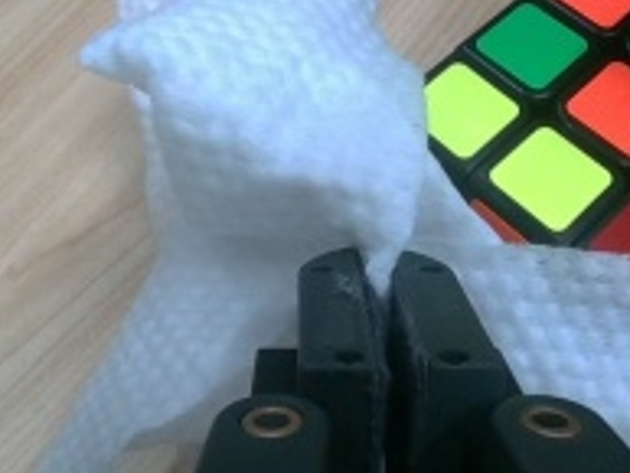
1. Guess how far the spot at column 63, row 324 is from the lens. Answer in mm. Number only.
162
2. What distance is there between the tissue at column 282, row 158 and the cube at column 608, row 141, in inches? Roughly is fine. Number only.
2
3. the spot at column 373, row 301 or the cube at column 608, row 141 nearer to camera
spot at column 373, row 301
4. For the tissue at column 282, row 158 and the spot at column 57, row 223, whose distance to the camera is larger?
spot at column 57, row 223
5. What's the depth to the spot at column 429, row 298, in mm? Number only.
76
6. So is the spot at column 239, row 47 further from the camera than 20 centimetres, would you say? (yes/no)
No
